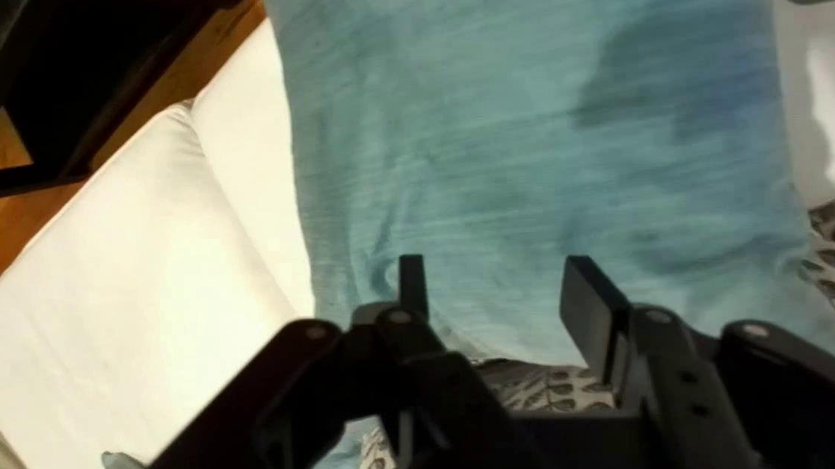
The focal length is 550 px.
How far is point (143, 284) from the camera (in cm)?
73.9
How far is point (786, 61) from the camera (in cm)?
36.3
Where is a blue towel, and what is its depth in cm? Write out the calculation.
Position in the image: (506, 150)
Opposite edges: (294, 166), (791, 166)
Apparent size = 791 − 294 = 497 px
Physical size ≈ 29.6 cm
Distance from the camera = focal length × physical size / apparent size = 550 × 29.6 / 497 = 32.8 cm
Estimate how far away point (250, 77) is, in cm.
57.8
